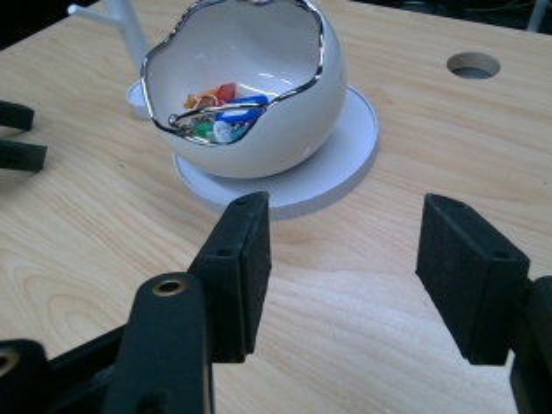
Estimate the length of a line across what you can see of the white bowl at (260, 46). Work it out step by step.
Actual span ~ 13.4 cm
Opposite edges: (142, 89), (346, 89)
Span in pixels = 346 - 142 = 204 px
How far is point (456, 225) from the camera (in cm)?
8.7
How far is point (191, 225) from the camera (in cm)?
27.6
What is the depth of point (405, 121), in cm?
32.5
